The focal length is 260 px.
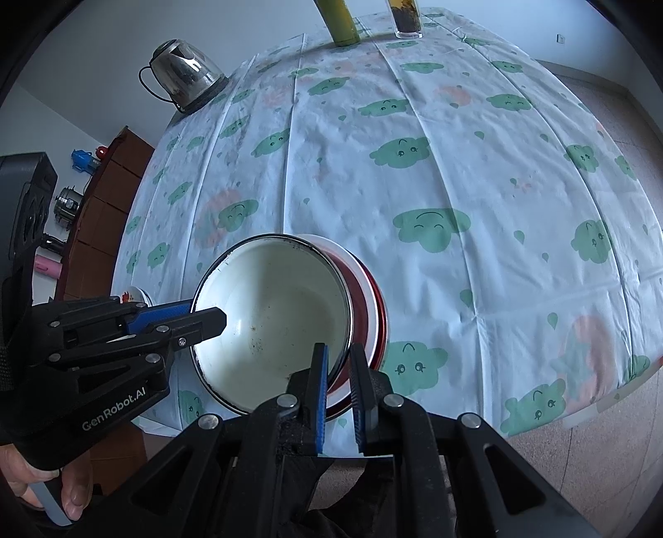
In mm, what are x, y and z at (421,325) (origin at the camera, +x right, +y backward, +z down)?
(69, -192, 32)

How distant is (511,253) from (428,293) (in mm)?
85

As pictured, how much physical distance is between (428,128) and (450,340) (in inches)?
9.06

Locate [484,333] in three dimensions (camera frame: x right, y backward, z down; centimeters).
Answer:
(11.7, -17.2, 3.8)

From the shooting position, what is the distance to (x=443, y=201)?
0.211 meters

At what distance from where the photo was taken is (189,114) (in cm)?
52.4

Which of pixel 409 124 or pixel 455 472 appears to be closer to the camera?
pixel 455 472

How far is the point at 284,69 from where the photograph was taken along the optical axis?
40.5cm

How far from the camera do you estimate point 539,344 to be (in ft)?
0.497

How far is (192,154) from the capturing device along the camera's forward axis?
1.340 feet

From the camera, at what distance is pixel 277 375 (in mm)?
166

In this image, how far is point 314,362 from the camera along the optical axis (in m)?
0.102

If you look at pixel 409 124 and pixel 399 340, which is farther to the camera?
pixel 409 124

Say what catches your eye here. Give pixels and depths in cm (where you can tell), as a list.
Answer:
- brown cupboard [111, 198]
- bowl [281, 314]: 17.7 cm

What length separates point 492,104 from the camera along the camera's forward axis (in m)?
0.217

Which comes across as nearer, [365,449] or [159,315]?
[365,449]

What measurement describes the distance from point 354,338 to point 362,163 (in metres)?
0.205

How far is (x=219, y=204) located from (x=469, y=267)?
0.315 meters
